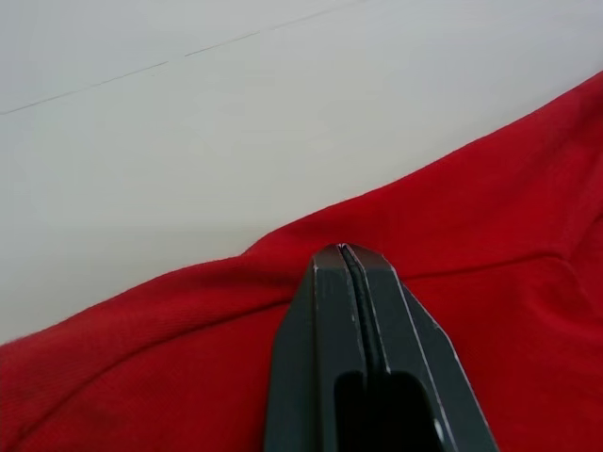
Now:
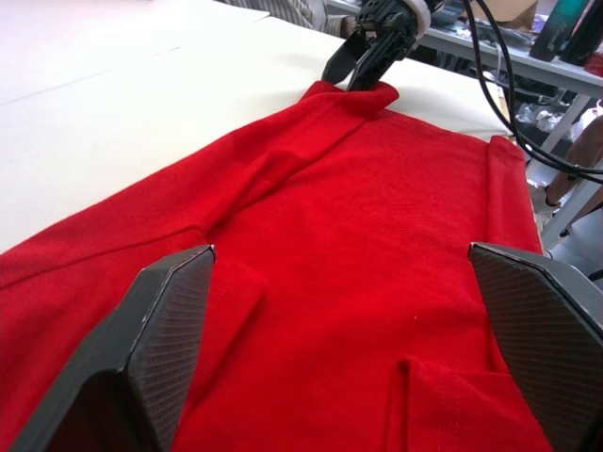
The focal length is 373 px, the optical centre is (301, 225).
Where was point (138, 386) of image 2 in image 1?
on the gripper
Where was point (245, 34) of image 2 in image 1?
out of view
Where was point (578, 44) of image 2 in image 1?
out of view
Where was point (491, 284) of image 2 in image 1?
on the gripper
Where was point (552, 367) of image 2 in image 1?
on the gripper
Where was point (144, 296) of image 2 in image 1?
on the gripper
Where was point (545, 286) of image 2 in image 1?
on the gripper
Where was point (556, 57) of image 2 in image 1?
out of view
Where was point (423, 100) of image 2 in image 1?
out of view
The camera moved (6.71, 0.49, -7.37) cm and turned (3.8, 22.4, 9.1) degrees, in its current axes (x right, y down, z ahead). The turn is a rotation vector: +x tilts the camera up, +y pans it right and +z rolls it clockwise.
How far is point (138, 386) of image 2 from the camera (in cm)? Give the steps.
Match in image 1: it moves with the camera, so can't triangulate
Depth ≈ 5.8 cm
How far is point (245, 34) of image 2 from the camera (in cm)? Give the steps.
Match in image 1: out of view, so can't triangulate
Depth ≈ 56.4 cm
